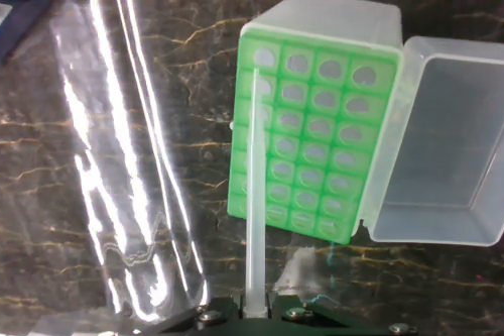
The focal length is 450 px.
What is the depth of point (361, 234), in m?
0.451
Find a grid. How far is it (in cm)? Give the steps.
Position in the image: (325, 82)
Edge pixels: (233, 115), (373, 150)
Apparent span = sqrt((373 - 233)^2 + (150 - 115)^2) = 144 px
Real span: about 8.1 cm
Distance = focal length * real span / apparent span = 450 * 8.1 / 144 = 25.3 cm
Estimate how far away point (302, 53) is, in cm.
23.4
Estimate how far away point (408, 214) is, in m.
0.324
